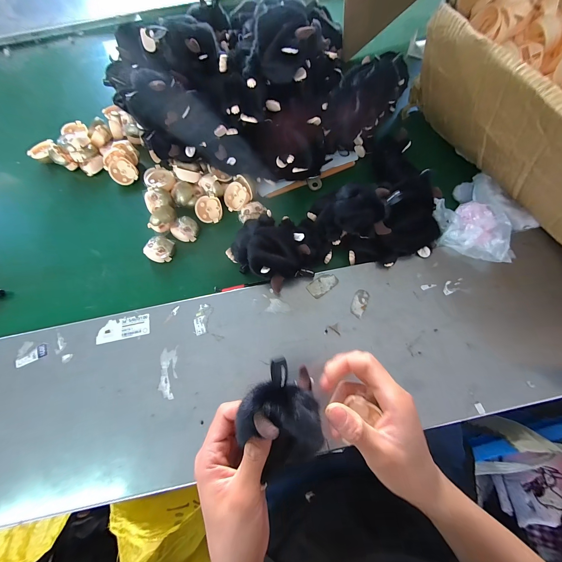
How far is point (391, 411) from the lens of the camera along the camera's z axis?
22.0cm

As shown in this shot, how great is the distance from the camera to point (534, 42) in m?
0.411

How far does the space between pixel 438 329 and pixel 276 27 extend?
1.545 feet

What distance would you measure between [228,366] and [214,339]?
44 millimetres

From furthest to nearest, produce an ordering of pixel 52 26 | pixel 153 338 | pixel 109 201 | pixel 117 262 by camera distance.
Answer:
pixel 52 26 > pixel 109 201 > pixel 117 262 > pixel 153 338

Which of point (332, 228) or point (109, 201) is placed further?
point (109, 201)

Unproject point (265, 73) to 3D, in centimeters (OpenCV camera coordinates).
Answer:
(-2.3, -30.6, 36.1)

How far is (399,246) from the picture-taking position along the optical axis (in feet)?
1.219

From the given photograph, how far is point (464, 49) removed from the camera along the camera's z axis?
330mm

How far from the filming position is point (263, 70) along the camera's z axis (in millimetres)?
357

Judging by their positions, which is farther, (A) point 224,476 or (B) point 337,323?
(B) point 337,323

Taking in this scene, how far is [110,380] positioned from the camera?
347mm

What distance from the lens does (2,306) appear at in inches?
16.37

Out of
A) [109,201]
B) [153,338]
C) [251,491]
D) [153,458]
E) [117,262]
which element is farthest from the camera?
[109,201]

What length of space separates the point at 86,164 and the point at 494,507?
114.0 centimetres

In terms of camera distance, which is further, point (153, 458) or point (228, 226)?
point (228, 226)

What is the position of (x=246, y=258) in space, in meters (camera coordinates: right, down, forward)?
(-0.051, -0.034, 0.367)

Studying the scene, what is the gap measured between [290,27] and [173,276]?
0.399 metres

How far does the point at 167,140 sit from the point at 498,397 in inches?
23.72

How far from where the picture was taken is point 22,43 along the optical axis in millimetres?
642

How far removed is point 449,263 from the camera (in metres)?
0.390

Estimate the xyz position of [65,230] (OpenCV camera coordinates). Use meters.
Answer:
(-0.393, -0.092, 0.447)

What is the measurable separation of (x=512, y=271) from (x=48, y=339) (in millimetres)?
713
